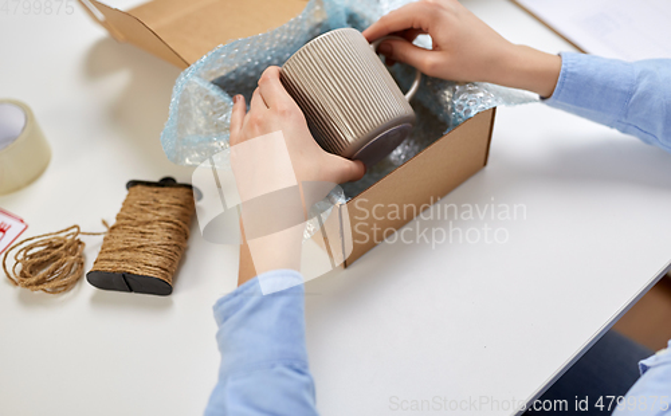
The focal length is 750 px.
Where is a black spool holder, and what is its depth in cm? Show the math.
Position in the image: (133, 278)
Edge pixels: (122, 290), (173, 179)
Span in pixels = sqrt((173 - 122)^2 + (290 - 179)^2) = 122 px
Actual span: about 9.3 cm
Depth = focal length * actual span / span in pixels = 750 * 9.3 / 122 = 57.2 cm
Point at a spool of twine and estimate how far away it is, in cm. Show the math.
Position in the image: (145, 240)
Edge pixels: (114, 289), (180, 187)
Span in pixels = sqrt((180 - 114)^2 + (289 - 187)^2) = 121 px
Actual span: about 9.3 cm
Depth = focal length * actual span / span in pixels = 750 * 9.3 / 121 = 57.6 cm
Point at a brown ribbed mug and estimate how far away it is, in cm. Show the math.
Position in the image: (349, 95)
Edge pixels: (305, 44), (393, 148)
Span in pixels = sqrt((393 - 305)^2 + (148 - 44)^2) = 136 px
Actual span: about 10.1 cm
Depth = focal length * actual span / span in pixels = 750 * 10.1 / 136 = 55.7 cm
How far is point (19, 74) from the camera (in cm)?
72.0
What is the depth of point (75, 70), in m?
0.72
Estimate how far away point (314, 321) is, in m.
0.56
